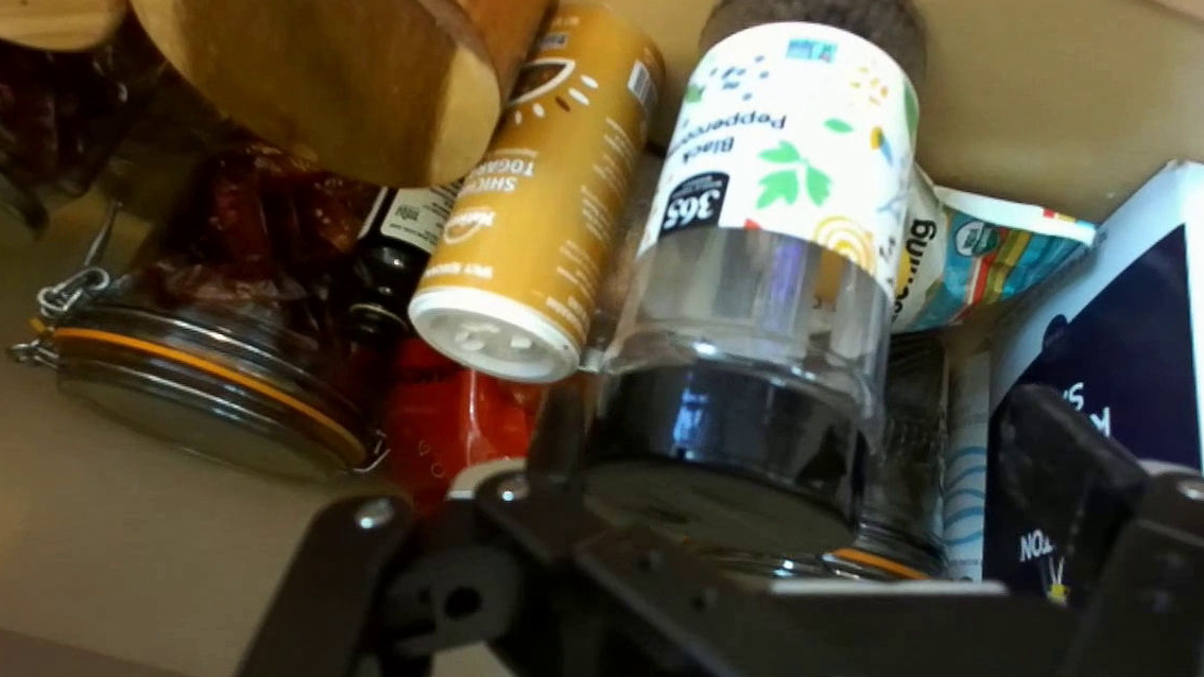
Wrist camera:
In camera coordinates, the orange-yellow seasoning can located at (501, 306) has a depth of 0.202 metres.
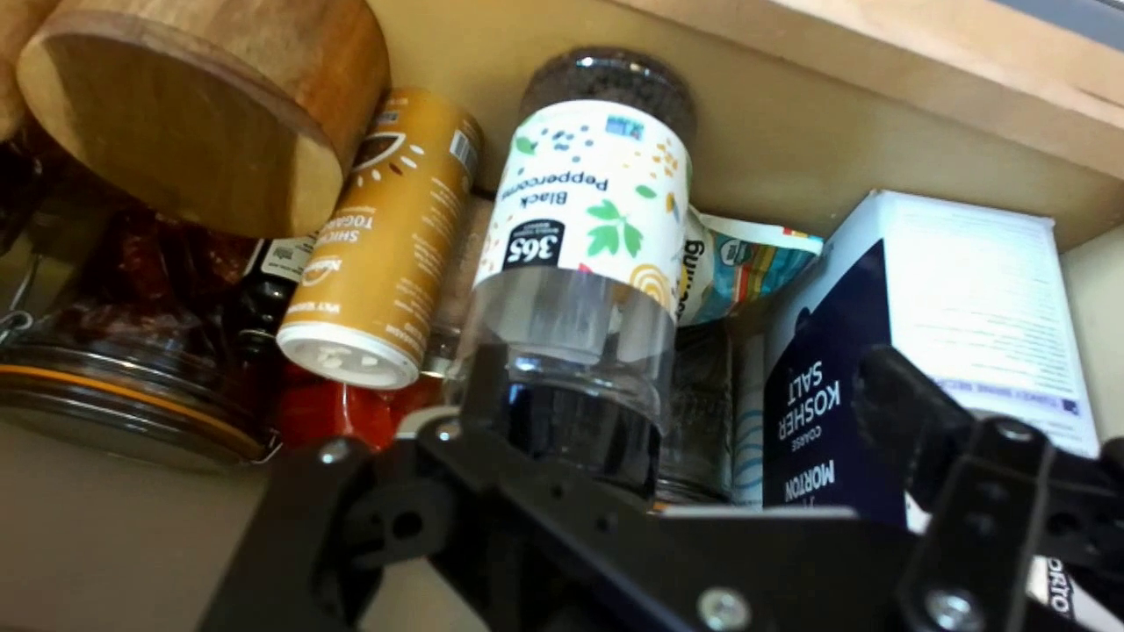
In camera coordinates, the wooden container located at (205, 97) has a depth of 0.183 metres.
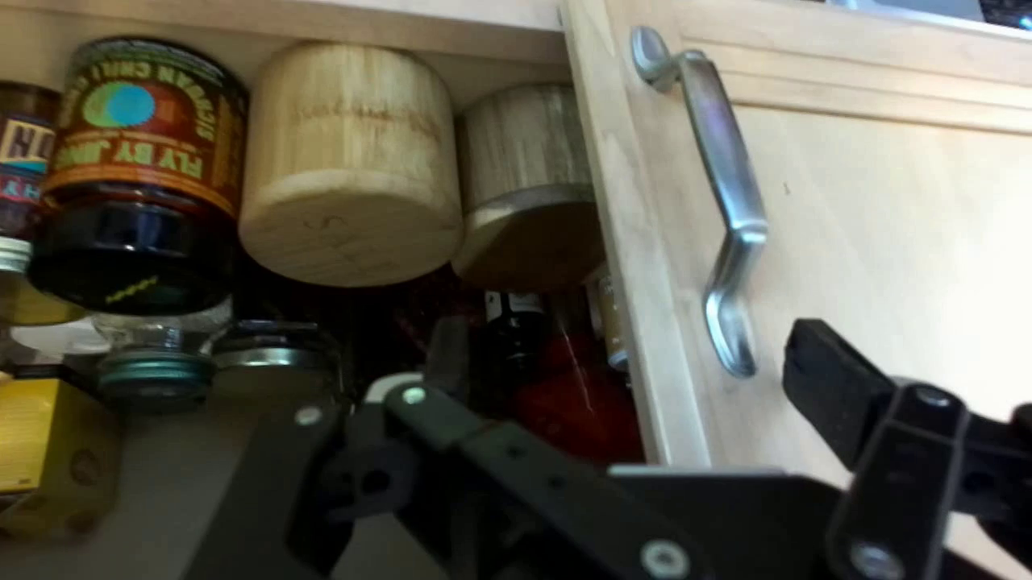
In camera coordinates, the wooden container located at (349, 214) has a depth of 0.218 metres.
